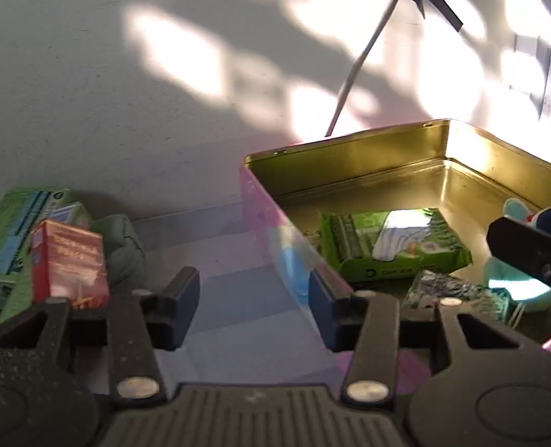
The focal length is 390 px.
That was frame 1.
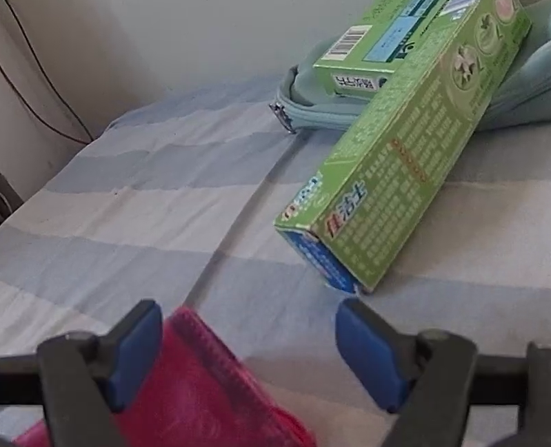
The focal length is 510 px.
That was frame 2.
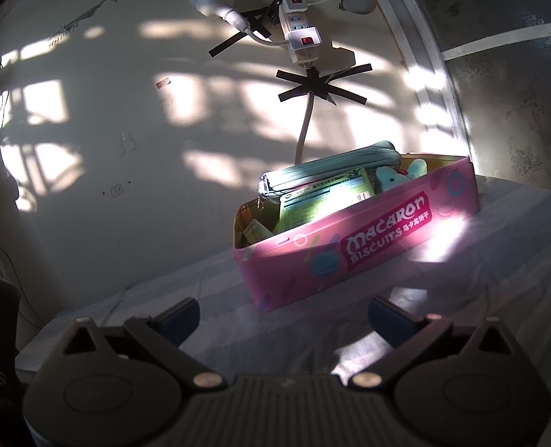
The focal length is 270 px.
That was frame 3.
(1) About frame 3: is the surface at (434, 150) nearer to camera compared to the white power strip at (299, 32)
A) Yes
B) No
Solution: B)
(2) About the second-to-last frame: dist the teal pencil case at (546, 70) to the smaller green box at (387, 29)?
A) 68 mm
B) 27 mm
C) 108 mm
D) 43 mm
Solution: C)
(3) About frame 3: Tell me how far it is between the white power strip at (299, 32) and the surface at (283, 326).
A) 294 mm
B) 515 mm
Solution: B)
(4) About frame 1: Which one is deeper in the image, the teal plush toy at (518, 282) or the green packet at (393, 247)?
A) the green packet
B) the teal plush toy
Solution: A)
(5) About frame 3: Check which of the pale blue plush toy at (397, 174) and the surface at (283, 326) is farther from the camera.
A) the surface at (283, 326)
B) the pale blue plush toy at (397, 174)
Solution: B)
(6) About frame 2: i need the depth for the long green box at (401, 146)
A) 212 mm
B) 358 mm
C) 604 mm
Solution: A)
